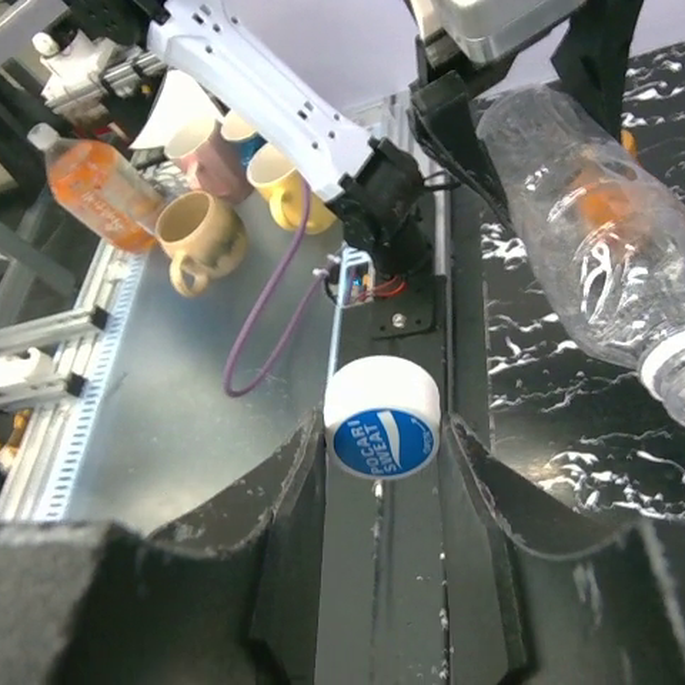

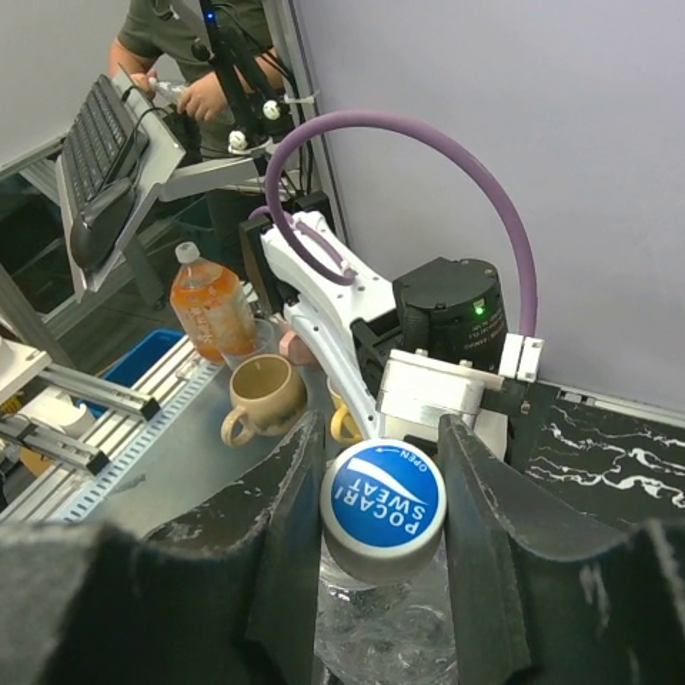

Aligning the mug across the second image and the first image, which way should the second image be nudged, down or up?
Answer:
up
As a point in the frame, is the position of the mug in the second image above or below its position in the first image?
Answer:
below
